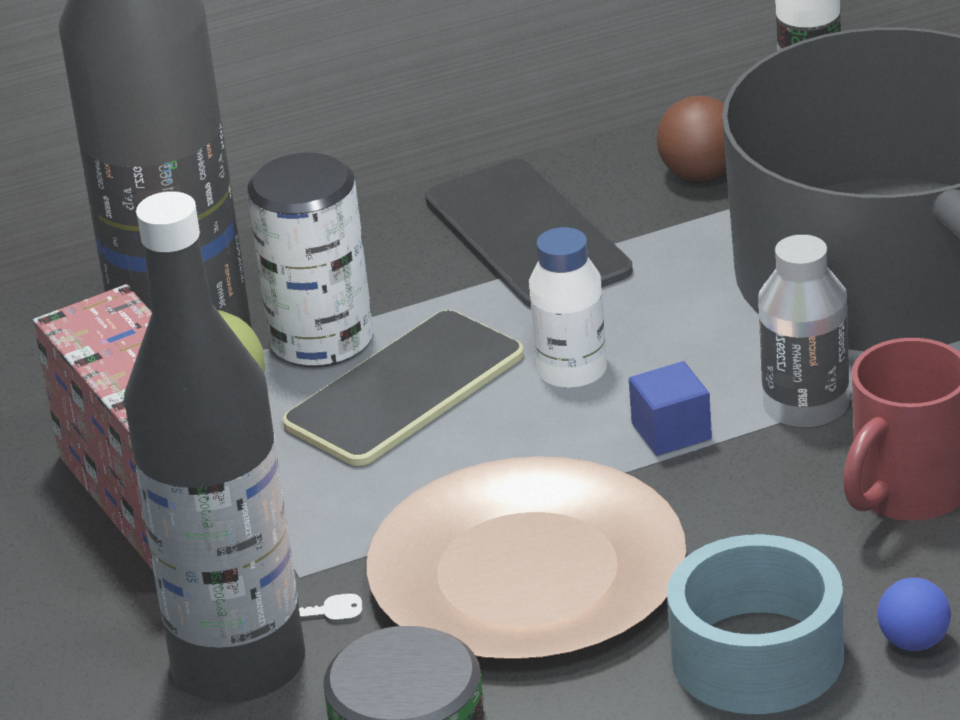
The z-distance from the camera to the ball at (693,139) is 2.3 m.
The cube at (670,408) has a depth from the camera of 2.0 m.
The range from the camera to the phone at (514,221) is 2.3 m.
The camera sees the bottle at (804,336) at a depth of 2.0 m.
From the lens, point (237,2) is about 2.5 m away.
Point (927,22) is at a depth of 2.7 m.
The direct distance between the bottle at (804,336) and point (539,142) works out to 0.7 m.
